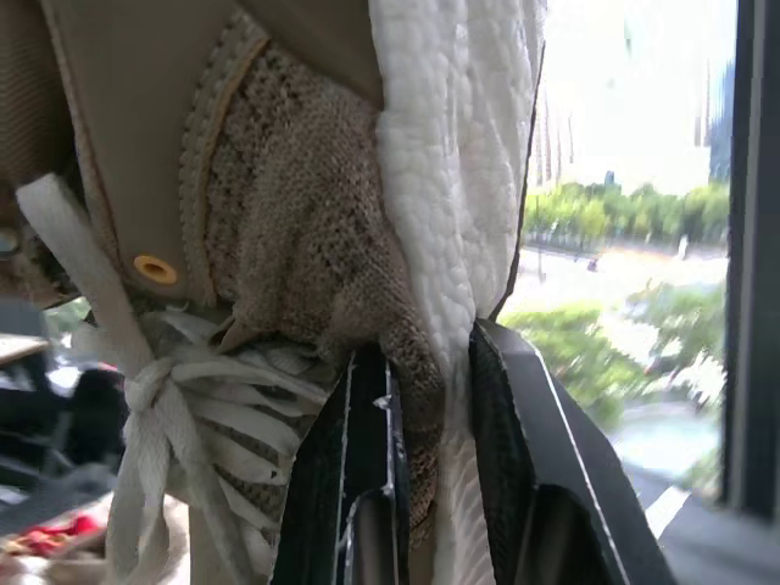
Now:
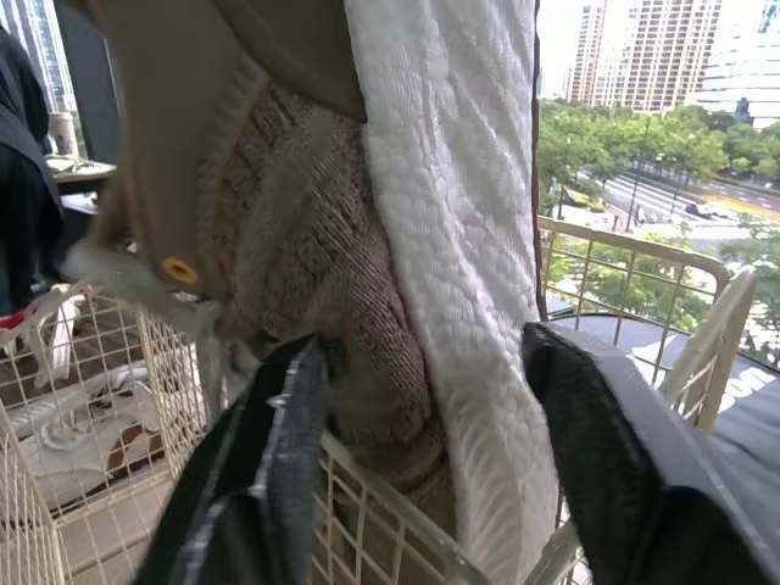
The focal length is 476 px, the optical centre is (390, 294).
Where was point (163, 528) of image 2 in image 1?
on the gripper
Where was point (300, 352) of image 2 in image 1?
on the gripper
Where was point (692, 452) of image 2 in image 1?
on the gripper
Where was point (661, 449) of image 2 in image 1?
on the gripper
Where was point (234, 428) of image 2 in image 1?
on the gripper
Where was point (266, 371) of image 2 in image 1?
on the gripper
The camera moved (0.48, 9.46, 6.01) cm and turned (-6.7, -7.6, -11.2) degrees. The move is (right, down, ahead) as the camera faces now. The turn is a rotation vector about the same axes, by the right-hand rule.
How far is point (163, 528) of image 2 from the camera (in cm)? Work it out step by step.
Same point in image 1: it moves with the camera, so can't triangulate
Depth by eye ≈ 6.3 cm
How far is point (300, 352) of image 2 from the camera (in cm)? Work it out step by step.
Same point in image 1: it moves with the camera, so can't triangulate
Depth by eye ≈ 8.4 cm
